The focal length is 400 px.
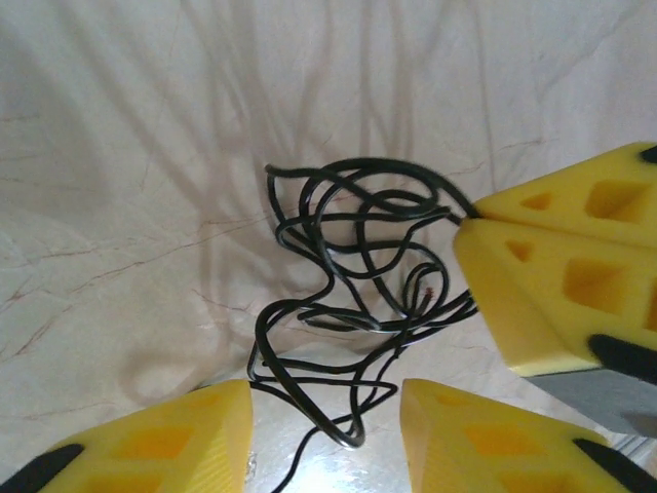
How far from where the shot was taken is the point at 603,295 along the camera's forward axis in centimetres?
7.6

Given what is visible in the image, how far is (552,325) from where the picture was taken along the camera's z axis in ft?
0.246

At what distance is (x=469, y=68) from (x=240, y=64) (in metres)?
0.074

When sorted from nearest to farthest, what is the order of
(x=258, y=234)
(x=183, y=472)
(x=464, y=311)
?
(x=183, y=472) → (x=258, y=234) → (x=464, y=311)

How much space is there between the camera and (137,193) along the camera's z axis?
3.25 inches

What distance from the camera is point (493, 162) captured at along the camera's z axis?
0.145 metres

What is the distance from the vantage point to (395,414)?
16.5 cm

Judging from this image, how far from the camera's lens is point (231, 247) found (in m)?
0.099

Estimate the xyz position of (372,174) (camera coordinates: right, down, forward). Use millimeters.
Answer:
(12, -19, 101)

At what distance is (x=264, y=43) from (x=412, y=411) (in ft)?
0.275

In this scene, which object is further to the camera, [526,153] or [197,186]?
[526,153]

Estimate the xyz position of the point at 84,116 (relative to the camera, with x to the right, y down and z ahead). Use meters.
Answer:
(-0.044, -0.024, 0.073)

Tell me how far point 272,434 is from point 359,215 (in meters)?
0.076

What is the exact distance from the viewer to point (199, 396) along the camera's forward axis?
8.2 centimetres

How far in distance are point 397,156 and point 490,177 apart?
4.8 centimetres

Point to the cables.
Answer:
[349, 267]

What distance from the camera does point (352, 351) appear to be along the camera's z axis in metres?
0.137

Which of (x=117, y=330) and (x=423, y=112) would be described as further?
(x=423, y=112)
